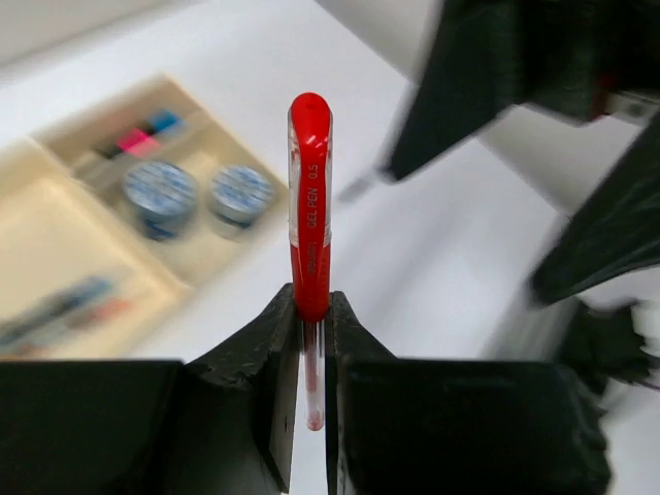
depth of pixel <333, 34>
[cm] 71.1 cm or so.
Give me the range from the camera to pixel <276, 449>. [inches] Roughly 2.4 in from the viewpoint.
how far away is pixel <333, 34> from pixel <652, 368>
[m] Close to 0.676 m.
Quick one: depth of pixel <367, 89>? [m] 0.679 m.
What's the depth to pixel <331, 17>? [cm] 73.0 cm from the camera.
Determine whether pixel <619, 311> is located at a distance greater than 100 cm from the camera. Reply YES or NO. NO
